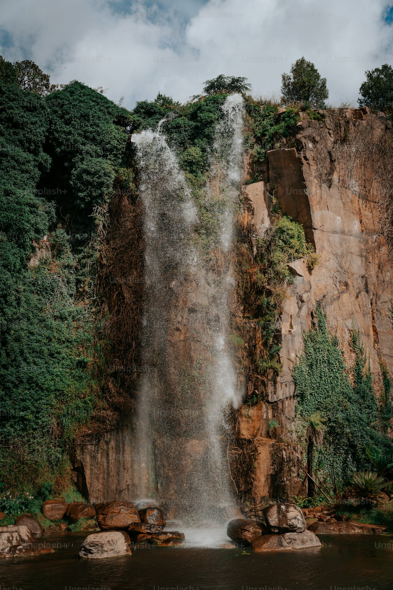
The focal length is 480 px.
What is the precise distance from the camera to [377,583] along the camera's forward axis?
856 centimetres

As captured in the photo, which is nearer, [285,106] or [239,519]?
[239,519]

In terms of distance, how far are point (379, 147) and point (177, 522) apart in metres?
16.4

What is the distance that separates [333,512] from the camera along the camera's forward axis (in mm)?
14000

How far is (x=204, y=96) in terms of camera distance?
2177cm

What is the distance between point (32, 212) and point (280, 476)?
12839mm

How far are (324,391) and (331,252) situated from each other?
17.8ft

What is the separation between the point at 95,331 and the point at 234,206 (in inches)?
289

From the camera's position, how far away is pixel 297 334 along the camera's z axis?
53.8ft

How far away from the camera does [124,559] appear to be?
10617mm

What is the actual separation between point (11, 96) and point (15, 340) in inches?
376

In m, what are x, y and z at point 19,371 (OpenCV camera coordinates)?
(-6.09, 2.62, 16.50)

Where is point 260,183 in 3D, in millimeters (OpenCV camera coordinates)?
(2586, -4511, 19422)

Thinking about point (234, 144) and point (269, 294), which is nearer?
point (269, 294)

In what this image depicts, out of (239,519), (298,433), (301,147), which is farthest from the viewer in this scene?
(301,147)

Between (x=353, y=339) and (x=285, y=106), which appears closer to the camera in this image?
(x=353, y=339)

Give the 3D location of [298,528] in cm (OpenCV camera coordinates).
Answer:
(247, 564, 1162)

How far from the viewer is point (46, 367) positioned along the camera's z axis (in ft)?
55.8

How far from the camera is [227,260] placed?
60.3 ft

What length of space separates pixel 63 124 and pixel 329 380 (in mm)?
14378

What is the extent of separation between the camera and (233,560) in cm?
1036

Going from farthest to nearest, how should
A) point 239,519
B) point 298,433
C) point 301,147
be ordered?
point 301,147 > point 298,433 > point 239,519

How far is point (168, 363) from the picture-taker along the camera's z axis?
16.7 meters
